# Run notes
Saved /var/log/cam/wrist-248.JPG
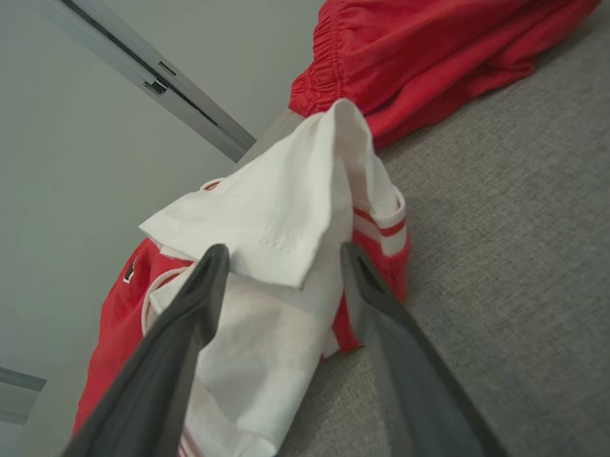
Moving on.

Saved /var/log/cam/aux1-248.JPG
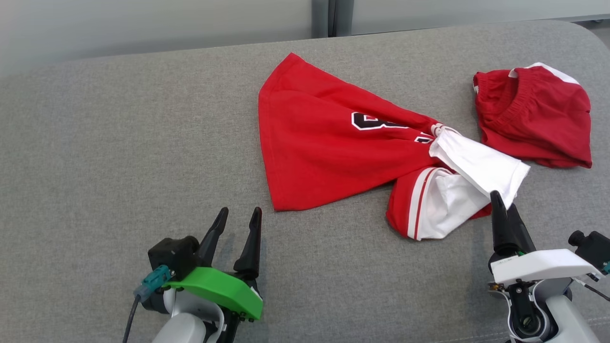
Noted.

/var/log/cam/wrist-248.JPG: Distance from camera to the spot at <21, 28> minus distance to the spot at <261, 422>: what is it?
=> 299 mm.
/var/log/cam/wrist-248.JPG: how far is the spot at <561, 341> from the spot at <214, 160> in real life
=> 607 mm.
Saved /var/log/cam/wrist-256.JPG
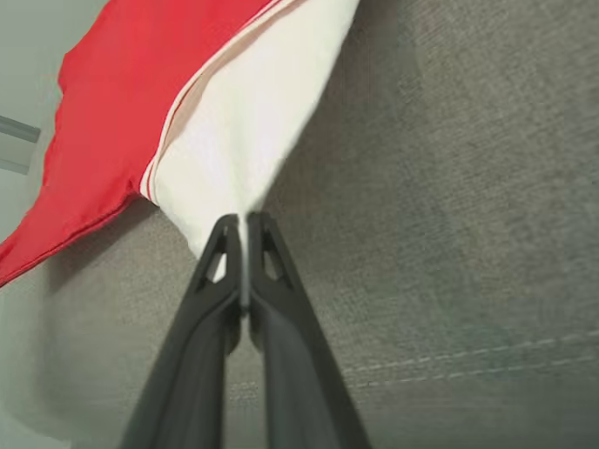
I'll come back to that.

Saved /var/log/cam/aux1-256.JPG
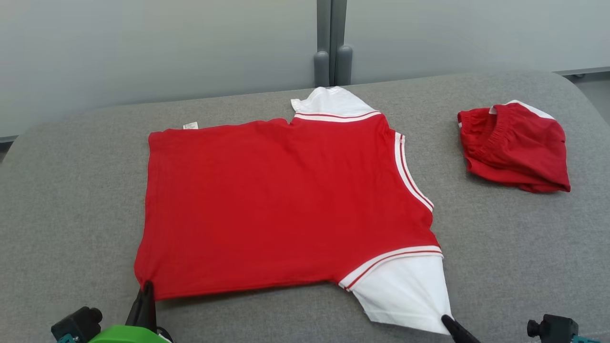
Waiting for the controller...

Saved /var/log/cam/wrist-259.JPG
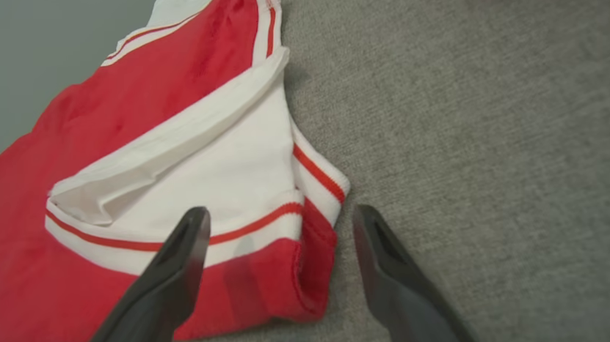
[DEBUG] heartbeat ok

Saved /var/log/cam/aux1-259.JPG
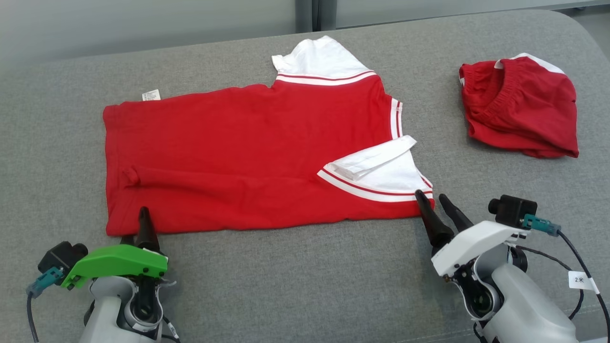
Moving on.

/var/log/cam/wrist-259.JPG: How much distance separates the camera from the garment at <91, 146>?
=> 211 mm.
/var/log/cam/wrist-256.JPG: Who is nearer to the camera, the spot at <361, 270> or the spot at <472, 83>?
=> The spot at <472, 83>.
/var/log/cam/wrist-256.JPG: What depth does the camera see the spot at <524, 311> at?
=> 130 mm.
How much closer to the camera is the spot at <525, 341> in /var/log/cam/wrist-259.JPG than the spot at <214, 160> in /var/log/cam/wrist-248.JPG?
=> 538 mm.
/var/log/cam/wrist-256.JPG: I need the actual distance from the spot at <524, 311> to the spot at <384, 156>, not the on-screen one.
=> 61 mm.
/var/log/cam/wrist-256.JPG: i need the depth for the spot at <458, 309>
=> 140 mm.
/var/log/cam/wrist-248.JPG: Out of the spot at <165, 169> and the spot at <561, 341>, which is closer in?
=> The spot at <561, 341>.
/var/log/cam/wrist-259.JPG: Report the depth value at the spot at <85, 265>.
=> 159 mm.
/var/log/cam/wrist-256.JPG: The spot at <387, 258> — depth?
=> 151 mm.
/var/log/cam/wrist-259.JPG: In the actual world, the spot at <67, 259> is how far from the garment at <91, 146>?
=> 74 mm.
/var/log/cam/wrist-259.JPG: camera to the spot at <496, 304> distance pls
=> 86 mm.
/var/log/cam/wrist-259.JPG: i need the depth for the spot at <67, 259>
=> 169 mm.
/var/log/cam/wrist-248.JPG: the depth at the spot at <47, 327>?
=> 692 mm.
